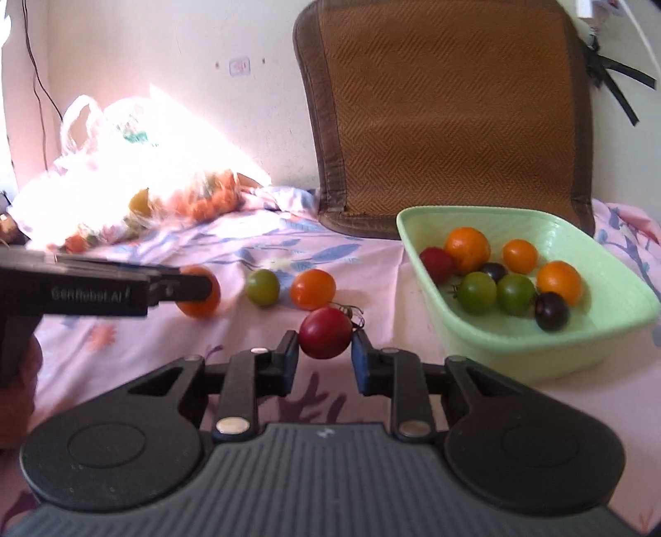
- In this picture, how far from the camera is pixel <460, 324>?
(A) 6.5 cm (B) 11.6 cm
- B
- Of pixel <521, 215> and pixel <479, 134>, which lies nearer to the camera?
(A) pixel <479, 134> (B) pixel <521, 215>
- B
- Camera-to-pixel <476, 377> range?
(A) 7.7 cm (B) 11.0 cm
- A
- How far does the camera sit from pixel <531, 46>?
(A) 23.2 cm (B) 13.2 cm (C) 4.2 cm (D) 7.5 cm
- A
